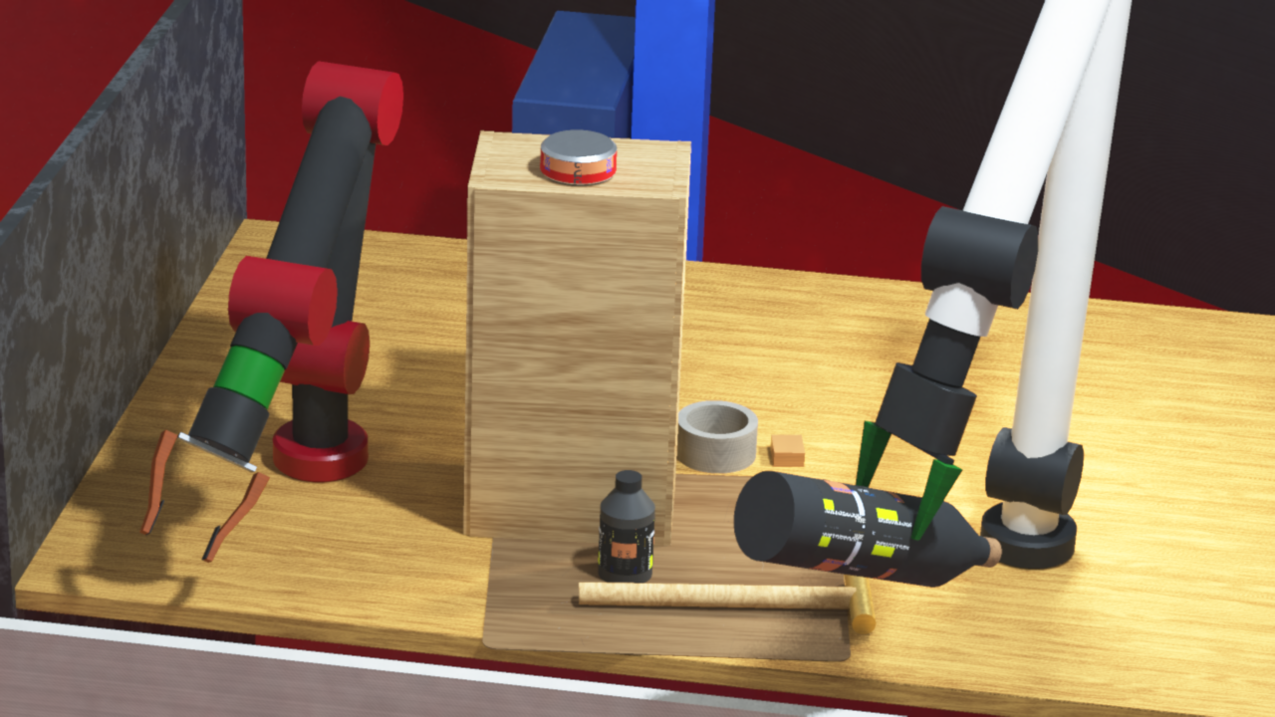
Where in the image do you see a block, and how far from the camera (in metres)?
(787, 450), 3.975 metres

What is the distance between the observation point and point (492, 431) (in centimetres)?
373.7

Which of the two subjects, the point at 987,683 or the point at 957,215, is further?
the point at 987,683

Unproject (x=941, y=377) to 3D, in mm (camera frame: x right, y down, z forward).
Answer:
(296, 19, 3193)

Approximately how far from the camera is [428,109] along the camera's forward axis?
7182 millimetres

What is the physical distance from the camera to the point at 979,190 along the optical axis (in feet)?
10.583

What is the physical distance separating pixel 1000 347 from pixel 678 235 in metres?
0.807

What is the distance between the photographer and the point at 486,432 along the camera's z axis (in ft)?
12.264

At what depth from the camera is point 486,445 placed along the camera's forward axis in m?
3.746

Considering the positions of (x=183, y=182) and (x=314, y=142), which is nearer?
(x=314, y=142)

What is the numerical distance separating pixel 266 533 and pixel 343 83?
1.741 feet

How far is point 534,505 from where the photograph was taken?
3.778 m

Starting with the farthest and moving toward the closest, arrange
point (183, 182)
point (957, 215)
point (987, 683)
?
point (183, 182) → point (987, 683) → point (957, 215)

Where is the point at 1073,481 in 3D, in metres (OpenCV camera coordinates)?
(0.501, 0.141, 3.768)

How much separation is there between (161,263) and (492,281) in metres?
0.669

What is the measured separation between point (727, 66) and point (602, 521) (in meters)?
3.533

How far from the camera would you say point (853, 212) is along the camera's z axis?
22.201ft

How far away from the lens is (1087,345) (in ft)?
14.130

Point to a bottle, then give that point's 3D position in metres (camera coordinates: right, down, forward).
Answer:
(854, 531), at (0.209, 0.167, 3.166)
